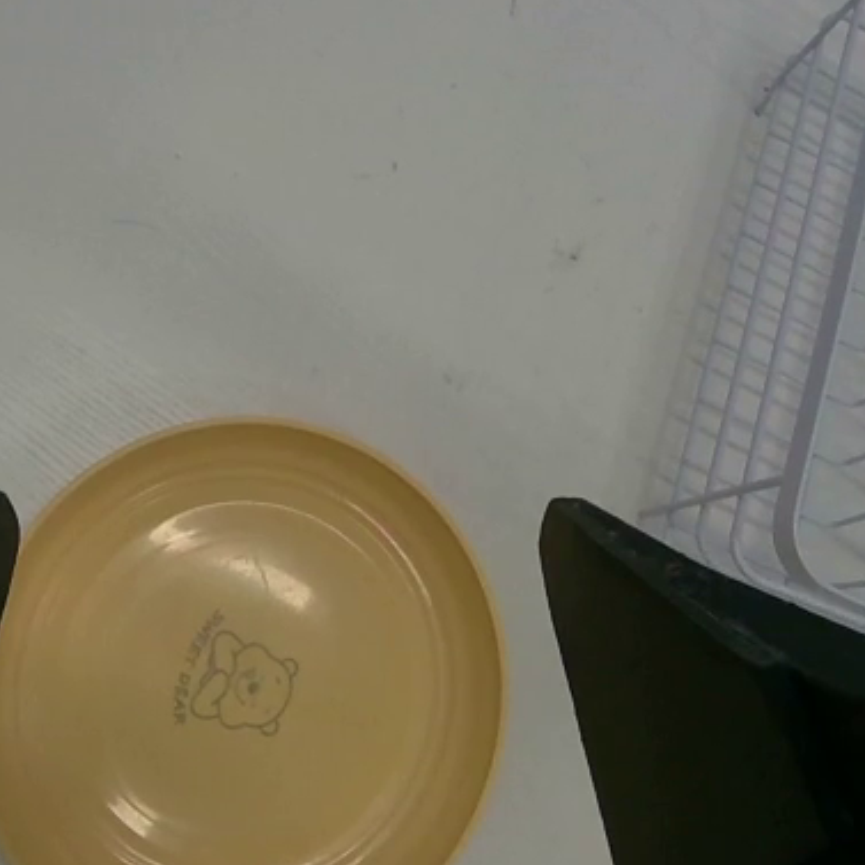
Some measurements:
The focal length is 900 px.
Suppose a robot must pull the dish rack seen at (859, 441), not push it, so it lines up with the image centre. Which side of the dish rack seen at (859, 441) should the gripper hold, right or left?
left
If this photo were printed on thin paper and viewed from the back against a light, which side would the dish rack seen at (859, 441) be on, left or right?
left
